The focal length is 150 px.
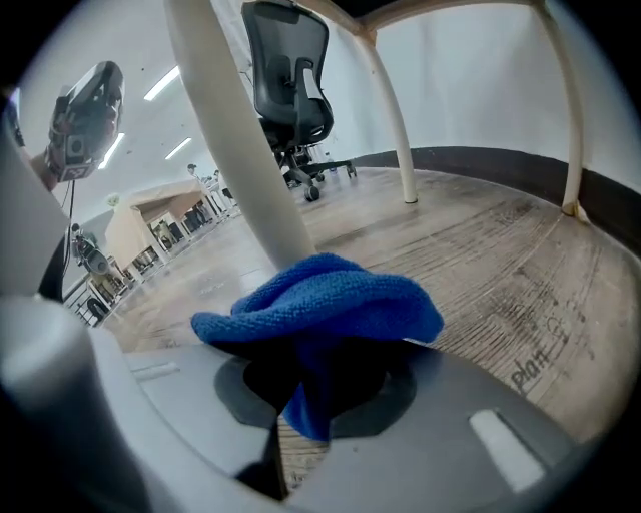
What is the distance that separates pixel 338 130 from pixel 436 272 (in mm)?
1575

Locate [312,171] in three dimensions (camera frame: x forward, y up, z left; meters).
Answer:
(0.843, 0.483, 0.048)

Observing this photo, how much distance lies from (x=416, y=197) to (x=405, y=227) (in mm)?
118

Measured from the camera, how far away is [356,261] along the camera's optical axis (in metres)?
0.20

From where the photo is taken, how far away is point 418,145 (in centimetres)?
44.8

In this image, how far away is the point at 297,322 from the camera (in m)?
0.07

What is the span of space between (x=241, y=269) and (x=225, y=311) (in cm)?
12.8

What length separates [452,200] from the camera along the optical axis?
0.24 meters

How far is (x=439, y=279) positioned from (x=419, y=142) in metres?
0.59

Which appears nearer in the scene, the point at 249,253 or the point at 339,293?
the point at 339,293

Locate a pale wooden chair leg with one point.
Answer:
(240,150)

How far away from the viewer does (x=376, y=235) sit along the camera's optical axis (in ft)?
0.77

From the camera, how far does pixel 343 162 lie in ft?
2.69

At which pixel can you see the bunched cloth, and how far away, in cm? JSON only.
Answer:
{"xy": [321, 306], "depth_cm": 6.6}

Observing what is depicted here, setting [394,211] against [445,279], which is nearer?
[445,279]

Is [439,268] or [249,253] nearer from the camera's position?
[439,268]

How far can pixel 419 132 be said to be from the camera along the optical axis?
407 mm

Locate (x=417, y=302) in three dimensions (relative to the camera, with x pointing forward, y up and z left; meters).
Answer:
(0.071, -0.027, -0.052)

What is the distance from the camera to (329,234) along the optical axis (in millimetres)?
303
